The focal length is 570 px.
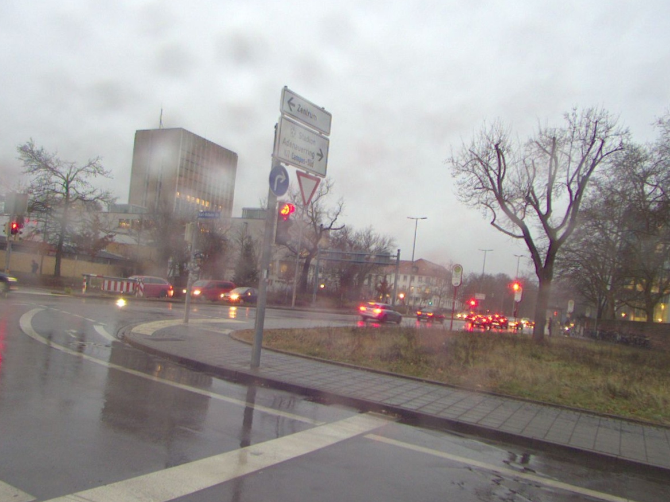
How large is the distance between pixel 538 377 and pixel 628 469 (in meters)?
5.14

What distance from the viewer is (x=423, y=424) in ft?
27.4

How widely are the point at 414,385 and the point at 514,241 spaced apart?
51.1 feet

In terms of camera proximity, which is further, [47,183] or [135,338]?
[47,183]

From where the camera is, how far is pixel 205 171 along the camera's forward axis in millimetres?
11024

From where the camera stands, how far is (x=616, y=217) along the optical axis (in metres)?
45.3

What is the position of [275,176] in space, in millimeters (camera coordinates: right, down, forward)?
(-1178, -1384, 11071)

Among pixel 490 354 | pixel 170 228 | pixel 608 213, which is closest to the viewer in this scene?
pixel 490 354

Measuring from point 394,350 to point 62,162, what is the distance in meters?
49.5

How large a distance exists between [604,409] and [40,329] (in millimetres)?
12158

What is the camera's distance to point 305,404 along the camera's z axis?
8471 millimetres

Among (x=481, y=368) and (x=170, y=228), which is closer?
(x=481, y=368)

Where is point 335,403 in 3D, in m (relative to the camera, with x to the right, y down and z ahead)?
(-0.01, 2.34, 8.94)

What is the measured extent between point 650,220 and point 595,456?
45.1 m

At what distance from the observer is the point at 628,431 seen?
9.08 m

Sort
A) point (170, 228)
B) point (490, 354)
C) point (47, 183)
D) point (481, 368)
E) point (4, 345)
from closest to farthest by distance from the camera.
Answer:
point (4, 345), point (481, 368), point (490, 354), point (47, 183), point (170, 228)

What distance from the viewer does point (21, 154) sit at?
161 feet

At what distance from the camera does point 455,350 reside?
16113mm

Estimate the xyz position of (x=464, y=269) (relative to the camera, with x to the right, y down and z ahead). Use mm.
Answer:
(6931, 1005, 31613)

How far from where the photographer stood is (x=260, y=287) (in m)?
79.1

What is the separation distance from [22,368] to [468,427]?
261 inches

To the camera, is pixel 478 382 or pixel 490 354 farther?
pixel 490 354

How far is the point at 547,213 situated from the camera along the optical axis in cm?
2682
